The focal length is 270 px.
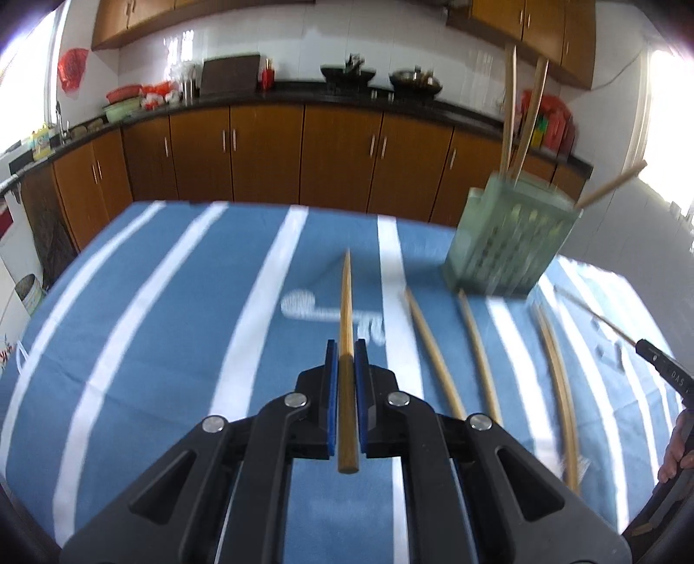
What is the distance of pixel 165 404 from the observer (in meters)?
0.151

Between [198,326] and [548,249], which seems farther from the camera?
[548,249]

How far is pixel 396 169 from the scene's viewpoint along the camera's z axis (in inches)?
49.94

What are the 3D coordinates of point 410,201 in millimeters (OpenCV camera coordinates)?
(356, -451, 1392)

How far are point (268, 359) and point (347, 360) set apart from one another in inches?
4.21

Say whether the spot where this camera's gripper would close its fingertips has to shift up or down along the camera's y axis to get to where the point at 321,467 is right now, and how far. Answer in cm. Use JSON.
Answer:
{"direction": "down", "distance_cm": 8.3}

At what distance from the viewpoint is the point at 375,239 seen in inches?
13.61

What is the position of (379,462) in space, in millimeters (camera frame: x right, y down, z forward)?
(22, 119, 148)

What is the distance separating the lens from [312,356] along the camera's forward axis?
20.6cm

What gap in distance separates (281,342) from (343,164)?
1.220 meters

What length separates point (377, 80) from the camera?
4.455 feet

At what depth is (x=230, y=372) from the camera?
0.184 metres

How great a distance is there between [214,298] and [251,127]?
1192mm

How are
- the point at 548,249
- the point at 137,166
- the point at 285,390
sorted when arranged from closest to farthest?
the point at 285,390
the point at 548,249
the point at 137,166

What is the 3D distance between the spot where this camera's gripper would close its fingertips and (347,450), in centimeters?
5.9

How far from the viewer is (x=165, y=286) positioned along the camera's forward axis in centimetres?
23.6

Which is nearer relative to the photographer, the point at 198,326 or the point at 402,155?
the point at 198,326

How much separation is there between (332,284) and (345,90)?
4.552 ft

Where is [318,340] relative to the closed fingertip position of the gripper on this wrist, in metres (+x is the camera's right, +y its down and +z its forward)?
(-0.023, 0.013, 0.088)

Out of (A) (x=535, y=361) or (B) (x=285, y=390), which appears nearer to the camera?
(B) (x=285, y=390)

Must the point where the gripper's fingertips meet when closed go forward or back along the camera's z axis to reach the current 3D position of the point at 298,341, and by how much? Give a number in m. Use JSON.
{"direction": "forward", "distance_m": 0.085}

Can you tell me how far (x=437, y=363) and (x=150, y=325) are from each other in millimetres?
262

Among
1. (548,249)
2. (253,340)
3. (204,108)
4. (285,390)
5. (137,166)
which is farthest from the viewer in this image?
(137,166)

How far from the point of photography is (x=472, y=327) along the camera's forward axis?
0.798 ft

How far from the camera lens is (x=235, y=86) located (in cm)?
126.6

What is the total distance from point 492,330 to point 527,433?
0.386ft

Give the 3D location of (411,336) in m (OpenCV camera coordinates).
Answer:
(0.059, 0.048, 0.235)
